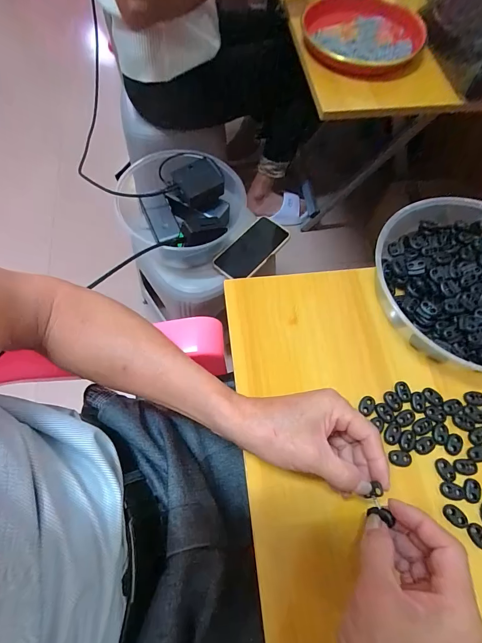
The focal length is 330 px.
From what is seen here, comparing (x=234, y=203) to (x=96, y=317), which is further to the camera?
(x=234, y=203)

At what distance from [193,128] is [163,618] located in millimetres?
976

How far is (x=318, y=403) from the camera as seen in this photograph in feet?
0.894

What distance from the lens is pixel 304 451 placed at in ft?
0.830

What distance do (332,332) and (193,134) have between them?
725mm

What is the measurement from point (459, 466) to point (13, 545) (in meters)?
0.383

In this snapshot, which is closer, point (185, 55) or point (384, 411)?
point (384, 411)

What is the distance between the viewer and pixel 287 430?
25.9cm

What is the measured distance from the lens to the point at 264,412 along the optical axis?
0.274 metres

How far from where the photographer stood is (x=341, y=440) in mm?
300

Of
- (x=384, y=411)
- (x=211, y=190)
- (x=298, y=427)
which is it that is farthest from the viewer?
(x=211, y=190)

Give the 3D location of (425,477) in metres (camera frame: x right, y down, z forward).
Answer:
(0.180, 0.154, 0.317)

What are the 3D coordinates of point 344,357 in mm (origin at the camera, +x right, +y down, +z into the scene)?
(117, 43, 373)

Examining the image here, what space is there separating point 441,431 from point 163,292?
530 millimetres

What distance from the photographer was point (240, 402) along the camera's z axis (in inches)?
11.20

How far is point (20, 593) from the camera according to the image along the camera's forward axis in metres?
0.193

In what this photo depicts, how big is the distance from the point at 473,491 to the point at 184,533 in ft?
0.906

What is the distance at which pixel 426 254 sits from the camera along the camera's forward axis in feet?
1.373

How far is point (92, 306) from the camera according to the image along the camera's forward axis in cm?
31.6

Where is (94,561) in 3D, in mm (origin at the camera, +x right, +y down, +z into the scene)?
(-113, 186, 240)

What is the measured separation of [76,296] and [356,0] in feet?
2.845

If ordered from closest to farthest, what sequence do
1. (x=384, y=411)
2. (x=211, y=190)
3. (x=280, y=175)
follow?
(x=384, y=411) < (x=211, y=190) < (x=280, y=175)

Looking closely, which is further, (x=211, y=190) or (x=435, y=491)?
(x=211, y=190)
